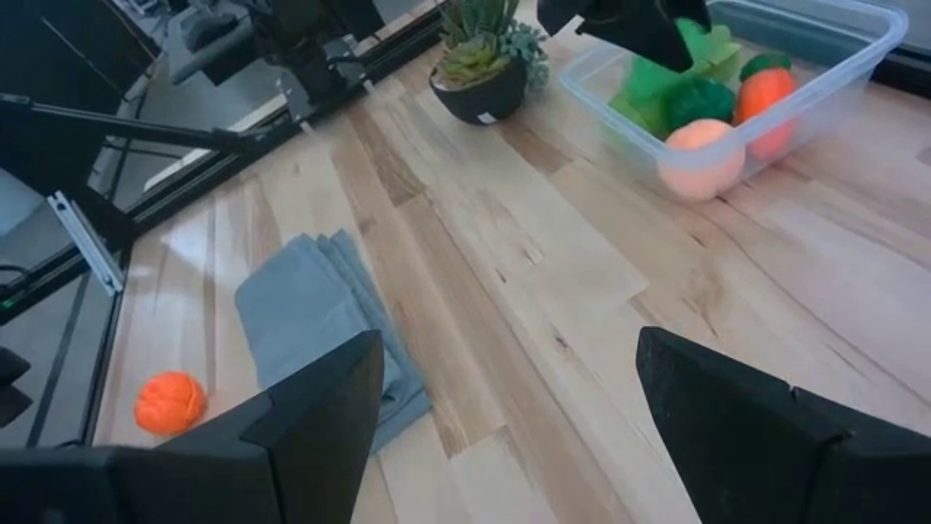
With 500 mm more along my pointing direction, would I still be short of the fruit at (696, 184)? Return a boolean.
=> false
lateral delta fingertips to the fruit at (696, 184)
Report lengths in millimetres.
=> For the fruit at (696, 184): 145 mm to the right.
